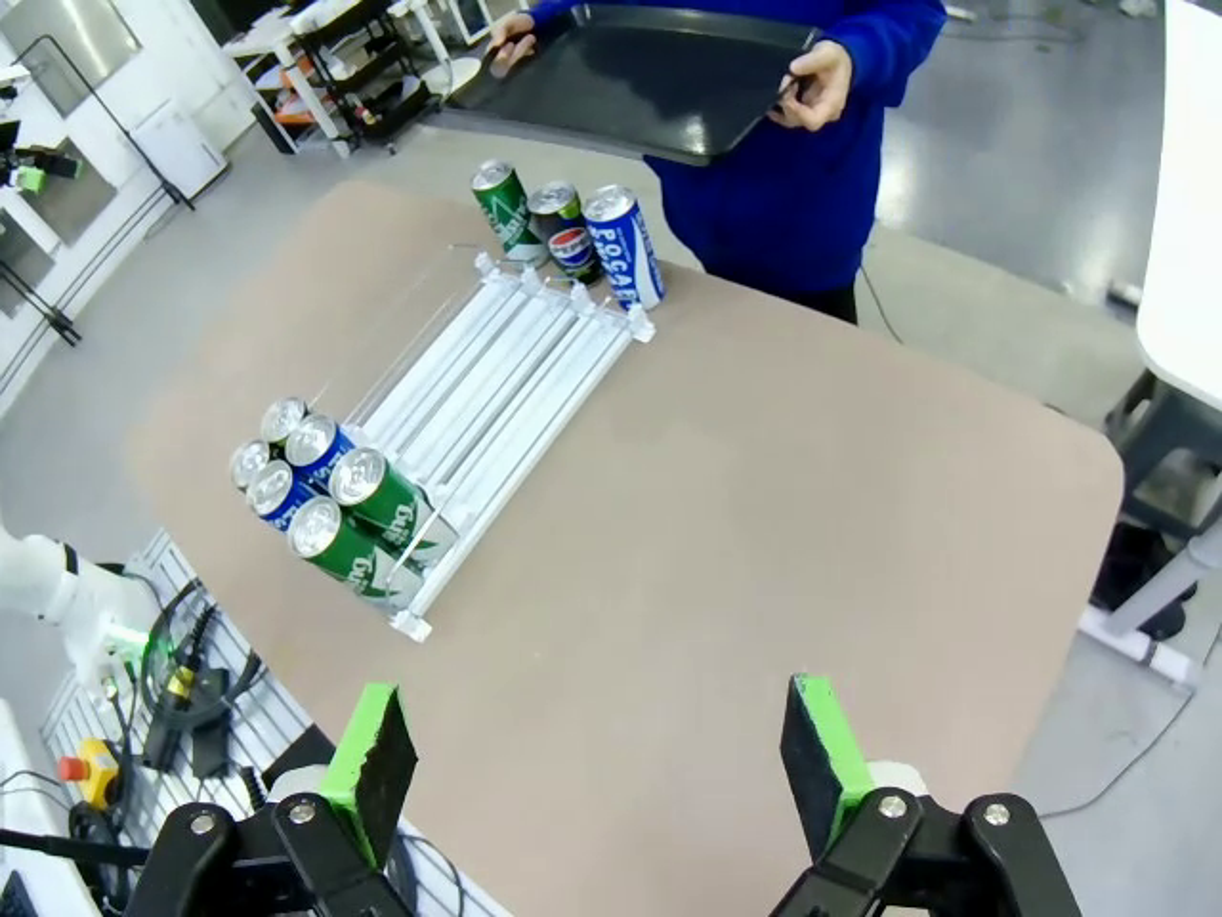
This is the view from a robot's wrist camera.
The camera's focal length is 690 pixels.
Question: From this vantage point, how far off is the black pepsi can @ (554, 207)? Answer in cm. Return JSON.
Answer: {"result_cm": 66.0}

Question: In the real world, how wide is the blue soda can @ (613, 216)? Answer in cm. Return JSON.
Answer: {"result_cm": 5.0}

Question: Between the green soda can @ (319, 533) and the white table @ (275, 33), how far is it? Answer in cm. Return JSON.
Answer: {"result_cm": 290.0}

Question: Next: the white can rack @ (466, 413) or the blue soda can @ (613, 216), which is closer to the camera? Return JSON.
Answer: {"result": "blue soda can"}

